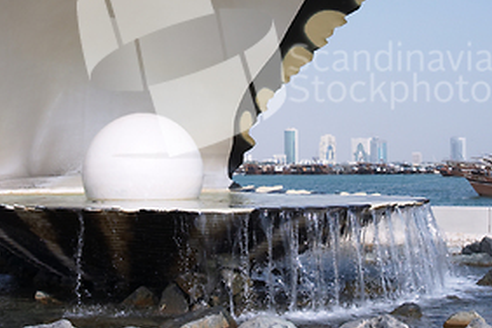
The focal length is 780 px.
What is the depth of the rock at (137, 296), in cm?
753.5
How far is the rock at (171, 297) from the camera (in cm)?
735.2
